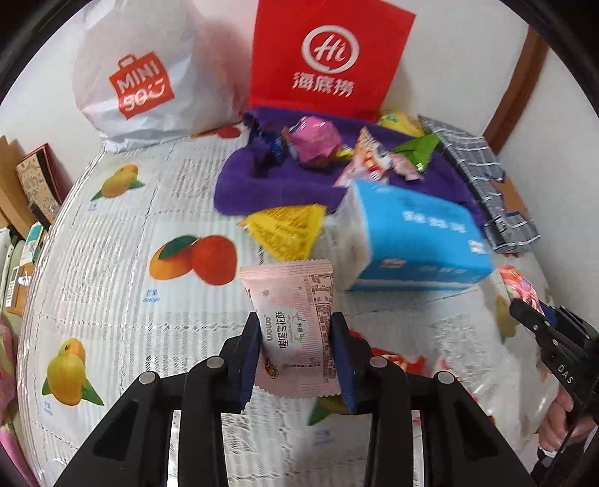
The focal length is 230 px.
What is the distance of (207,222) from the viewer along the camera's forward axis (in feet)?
0.697

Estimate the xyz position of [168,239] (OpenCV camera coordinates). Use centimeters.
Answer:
(-12.1, -2.0, 19.5)

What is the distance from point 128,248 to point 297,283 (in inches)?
7.01

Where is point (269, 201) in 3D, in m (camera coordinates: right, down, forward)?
(-0.024, -0.055, 0.210)

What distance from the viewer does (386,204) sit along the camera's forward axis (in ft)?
0.575

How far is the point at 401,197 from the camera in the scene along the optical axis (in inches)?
7.26

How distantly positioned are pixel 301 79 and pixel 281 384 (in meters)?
0.381

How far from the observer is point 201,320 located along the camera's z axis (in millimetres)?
163

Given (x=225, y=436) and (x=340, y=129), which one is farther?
(x=340, y=129)

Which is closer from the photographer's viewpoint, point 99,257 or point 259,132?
point 99,257

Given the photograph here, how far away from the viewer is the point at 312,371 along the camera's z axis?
0.356ft

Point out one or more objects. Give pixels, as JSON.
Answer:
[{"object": "pack", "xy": [393, 362]}]

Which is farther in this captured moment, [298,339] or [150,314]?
[150,314]

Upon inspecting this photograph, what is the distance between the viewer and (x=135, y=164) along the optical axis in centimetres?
24.8

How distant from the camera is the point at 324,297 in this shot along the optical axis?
0.118 meters

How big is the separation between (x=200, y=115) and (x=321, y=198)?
23.7 centimetres

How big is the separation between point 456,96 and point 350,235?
570mm

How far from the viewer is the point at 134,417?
47mm
